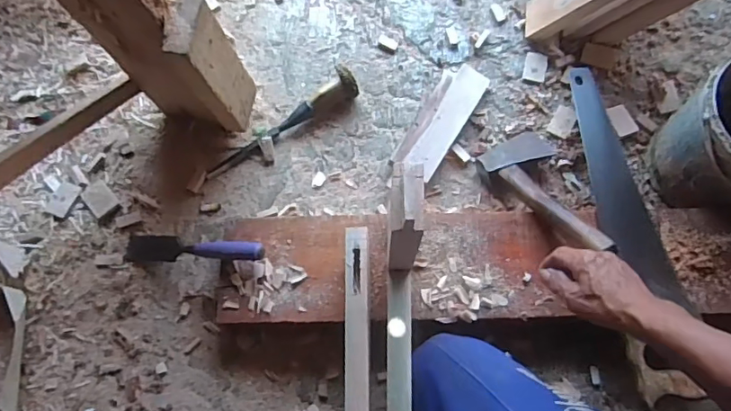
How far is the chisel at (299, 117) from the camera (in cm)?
83.3
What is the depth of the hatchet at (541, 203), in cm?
76.0
